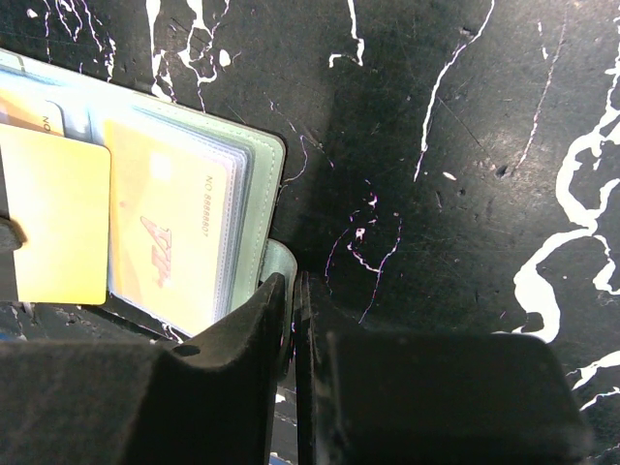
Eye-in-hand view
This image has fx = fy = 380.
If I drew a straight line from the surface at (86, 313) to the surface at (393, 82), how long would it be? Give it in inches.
That's roughly 8.1 inches.

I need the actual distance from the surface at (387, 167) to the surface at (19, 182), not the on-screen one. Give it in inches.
I get 5.4 inches.

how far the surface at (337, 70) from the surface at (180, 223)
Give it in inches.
They're about 3.1 inches apart.

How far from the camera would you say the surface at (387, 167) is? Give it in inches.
Roughly 4.8 inches from the viewpoint.

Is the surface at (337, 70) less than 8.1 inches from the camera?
yes

